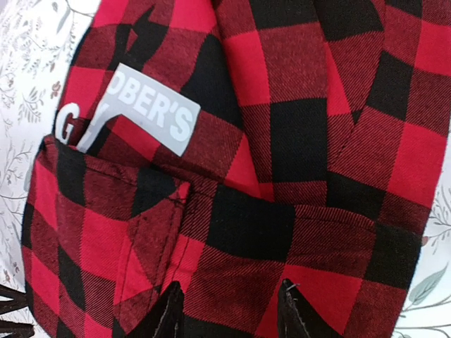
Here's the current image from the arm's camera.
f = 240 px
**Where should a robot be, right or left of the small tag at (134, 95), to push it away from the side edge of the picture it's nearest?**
Left.

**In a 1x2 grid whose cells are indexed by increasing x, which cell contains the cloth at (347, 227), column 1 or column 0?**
Column 1.

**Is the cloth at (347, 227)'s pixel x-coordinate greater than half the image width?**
Yes.

